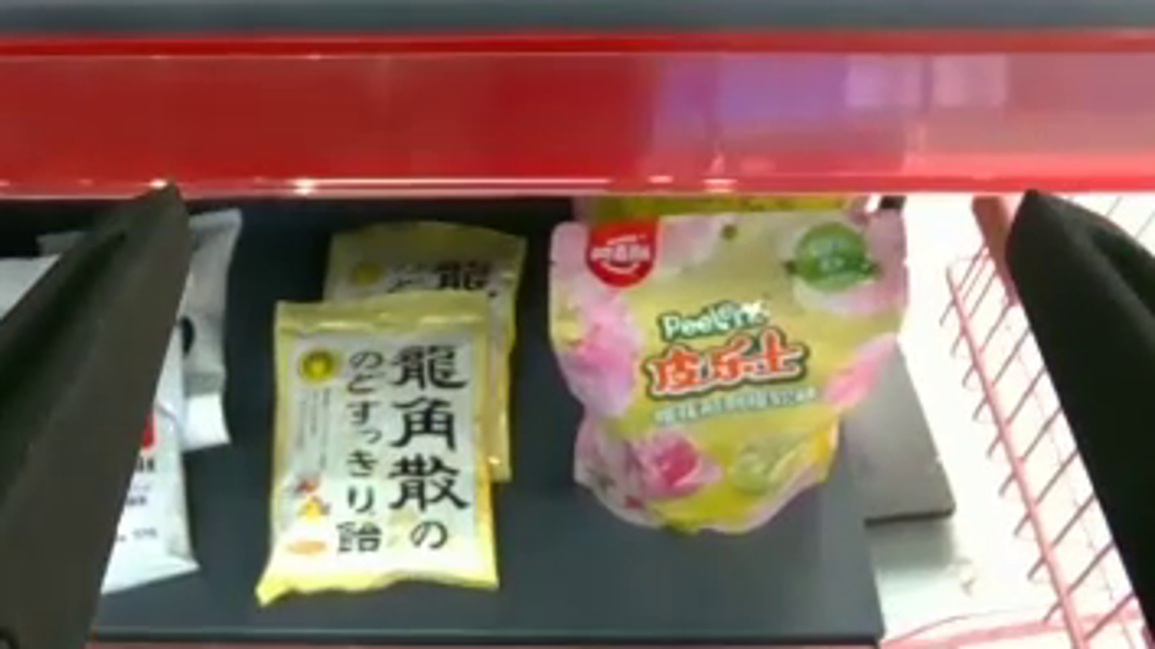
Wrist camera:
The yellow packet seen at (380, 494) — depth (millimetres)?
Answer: 604
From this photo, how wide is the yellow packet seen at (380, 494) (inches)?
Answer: 4.7
